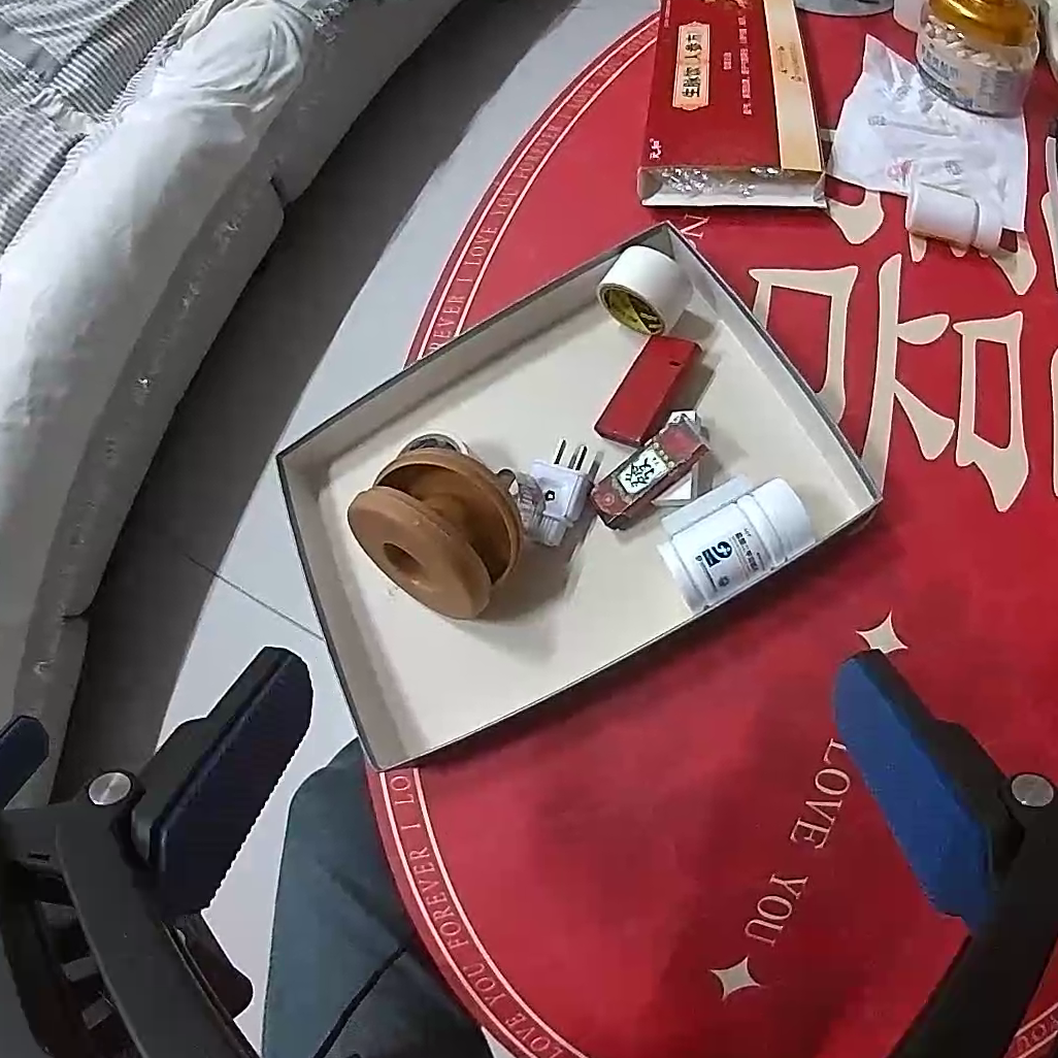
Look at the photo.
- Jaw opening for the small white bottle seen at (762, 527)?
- 38 millimeters.
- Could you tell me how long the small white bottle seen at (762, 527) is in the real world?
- 69 millimeters.
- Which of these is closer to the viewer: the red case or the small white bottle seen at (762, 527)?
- The small white bottle.
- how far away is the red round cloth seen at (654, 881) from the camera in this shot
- 269 millimeters.
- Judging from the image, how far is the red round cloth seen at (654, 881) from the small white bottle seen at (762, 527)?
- 185 millimeters.
